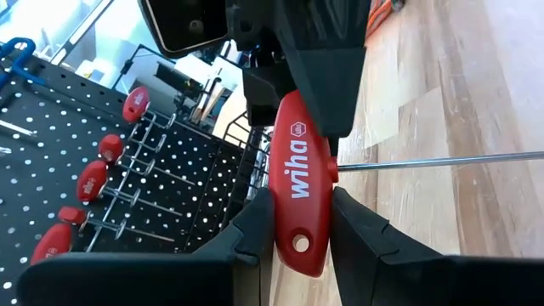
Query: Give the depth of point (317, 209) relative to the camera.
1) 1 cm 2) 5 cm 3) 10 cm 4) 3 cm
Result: 3) 10 cm
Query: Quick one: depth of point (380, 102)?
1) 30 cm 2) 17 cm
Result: 1) 30 cm
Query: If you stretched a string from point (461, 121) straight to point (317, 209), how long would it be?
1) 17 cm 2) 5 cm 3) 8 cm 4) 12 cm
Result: 1) 17 cm
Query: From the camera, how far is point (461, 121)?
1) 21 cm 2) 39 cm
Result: 1) 21 cm
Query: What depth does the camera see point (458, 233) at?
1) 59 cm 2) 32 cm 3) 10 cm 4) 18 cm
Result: 4) 18 cm
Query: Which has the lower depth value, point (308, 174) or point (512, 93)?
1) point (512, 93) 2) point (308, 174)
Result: 2) point (308, 174)
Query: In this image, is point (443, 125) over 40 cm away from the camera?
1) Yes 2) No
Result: 2) No
